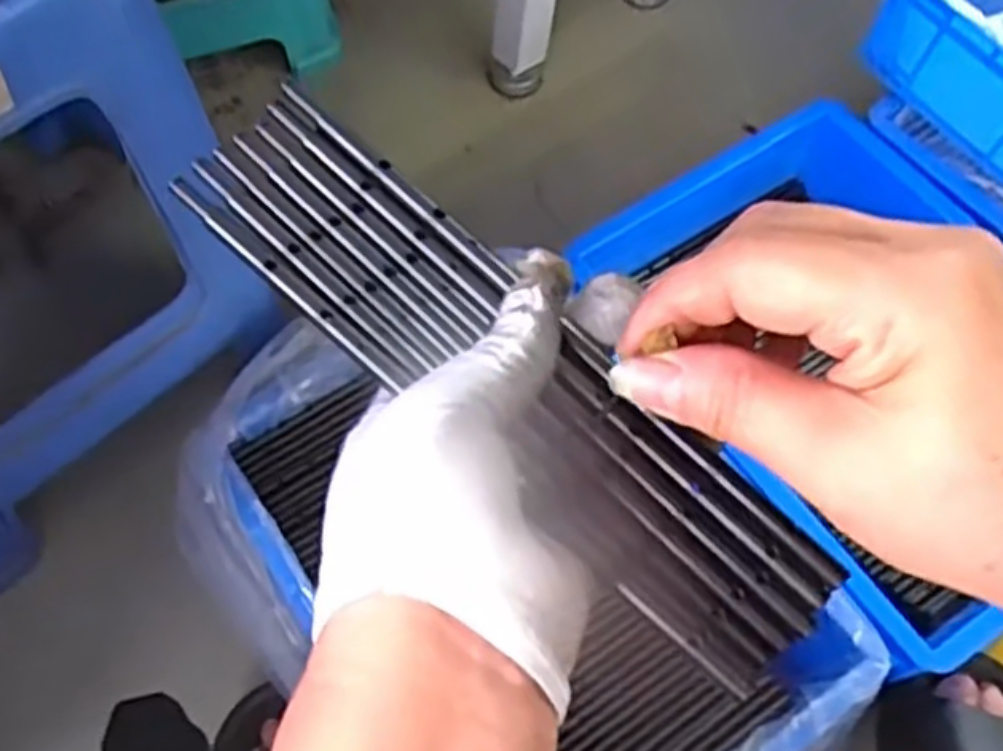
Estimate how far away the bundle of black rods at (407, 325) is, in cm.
30.0
